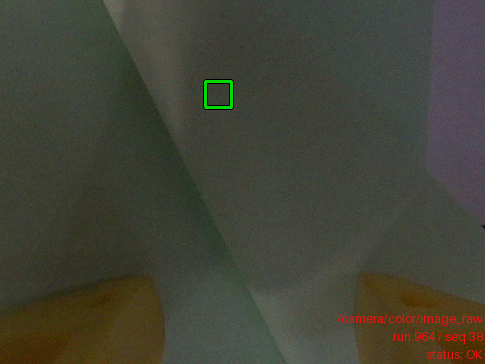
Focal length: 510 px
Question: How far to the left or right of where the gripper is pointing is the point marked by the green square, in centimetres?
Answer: Left 0.6 centimeters.

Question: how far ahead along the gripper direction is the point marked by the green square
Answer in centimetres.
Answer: About 1.5 centimeters.

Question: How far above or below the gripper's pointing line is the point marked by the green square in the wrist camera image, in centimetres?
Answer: Up 3.4 centimeters.

